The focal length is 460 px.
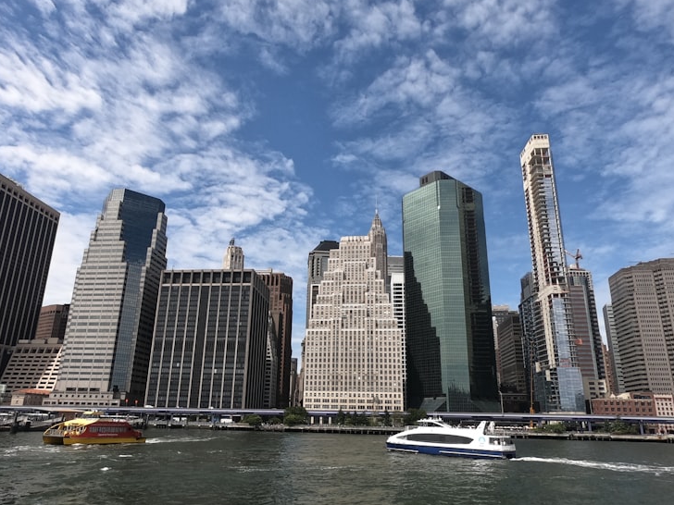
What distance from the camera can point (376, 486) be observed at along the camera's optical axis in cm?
4603

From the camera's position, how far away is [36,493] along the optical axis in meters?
36.9

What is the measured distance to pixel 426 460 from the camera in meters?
76.4

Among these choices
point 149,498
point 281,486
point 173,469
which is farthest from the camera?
point 173,469

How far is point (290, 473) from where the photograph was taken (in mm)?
54895

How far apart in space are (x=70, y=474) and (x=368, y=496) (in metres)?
33.0

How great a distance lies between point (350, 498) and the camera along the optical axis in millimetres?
39701

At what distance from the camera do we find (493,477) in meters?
55.4

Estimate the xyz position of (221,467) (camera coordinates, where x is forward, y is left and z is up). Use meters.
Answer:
(57.51, 15.09, -28.70)

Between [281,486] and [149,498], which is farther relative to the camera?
[281,486]

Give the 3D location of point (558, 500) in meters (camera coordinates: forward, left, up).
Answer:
(40.99, -20.38, -23.31)

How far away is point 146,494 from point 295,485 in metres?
15.0

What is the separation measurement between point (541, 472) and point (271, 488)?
40.1 m

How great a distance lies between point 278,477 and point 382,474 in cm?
1396

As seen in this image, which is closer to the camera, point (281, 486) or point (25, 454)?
point (281, 486)

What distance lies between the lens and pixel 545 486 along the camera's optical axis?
159 feet

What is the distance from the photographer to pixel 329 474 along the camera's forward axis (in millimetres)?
54687

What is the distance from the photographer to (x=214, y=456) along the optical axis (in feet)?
235

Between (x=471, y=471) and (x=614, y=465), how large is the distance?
30.3 m

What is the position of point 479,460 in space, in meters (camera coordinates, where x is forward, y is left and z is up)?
(77.34, -24.54, -36.80)

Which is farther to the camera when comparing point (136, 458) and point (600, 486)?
point (136, 458)

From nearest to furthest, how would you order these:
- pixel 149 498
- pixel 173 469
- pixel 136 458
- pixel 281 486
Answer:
pixel 149 498 < pixel 281 486 < pixel 173 469 < pixel 136 458

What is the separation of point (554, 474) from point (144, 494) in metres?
51.7
